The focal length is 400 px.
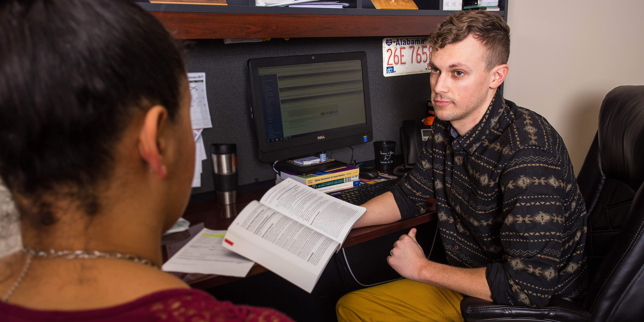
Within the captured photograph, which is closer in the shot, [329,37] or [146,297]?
[146,297]

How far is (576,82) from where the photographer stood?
4.99 feet

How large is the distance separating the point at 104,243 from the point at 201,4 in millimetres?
828

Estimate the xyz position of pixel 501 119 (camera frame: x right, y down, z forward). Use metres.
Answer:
(0.49, -0.11, 1.10)

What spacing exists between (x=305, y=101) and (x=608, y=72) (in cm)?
107

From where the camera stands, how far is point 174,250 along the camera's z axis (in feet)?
3.14

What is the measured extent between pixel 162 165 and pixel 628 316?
1018 millimetres

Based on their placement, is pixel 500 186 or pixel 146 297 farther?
pixel 500 186

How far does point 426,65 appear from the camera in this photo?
1.81m

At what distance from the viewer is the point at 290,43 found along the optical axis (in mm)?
1484

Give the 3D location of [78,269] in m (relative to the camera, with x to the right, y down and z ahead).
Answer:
(-0.24, 0.11, 0.40)

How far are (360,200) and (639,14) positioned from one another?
109 centimetres

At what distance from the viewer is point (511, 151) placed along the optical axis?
0.98 m

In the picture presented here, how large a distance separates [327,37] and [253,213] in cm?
78

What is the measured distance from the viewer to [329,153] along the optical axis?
5.41ft

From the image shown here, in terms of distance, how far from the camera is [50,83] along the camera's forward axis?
1.11 ft

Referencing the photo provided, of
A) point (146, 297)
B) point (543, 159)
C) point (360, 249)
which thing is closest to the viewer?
point (146, 297)

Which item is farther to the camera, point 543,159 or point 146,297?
point 543,159

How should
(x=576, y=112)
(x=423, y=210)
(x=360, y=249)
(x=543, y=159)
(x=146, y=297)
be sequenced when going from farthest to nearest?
(x=360, y=249)
(x=576, y=112)
(x=423, y=210)
(x=543, y=159)
(x=146, y=297)

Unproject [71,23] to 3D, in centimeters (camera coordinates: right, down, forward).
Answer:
(-22, -12, 35)

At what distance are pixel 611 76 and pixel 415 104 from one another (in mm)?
727

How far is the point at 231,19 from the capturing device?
1116mm

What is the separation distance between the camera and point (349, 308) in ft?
4.29
